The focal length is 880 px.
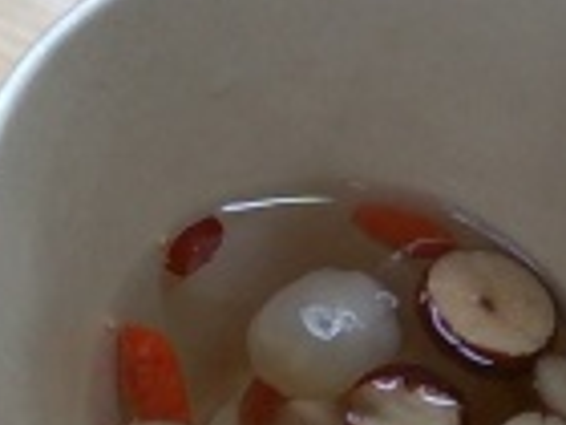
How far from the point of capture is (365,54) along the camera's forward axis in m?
0.110

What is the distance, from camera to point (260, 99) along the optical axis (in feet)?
0.369

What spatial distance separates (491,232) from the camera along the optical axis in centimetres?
12.6

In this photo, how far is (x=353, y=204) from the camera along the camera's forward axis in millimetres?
131

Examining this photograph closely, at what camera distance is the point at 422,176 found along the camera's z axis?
4.98 inches

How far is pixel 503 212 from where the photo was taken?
123 millimetres

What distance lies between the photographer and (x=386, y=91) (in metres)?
0.115
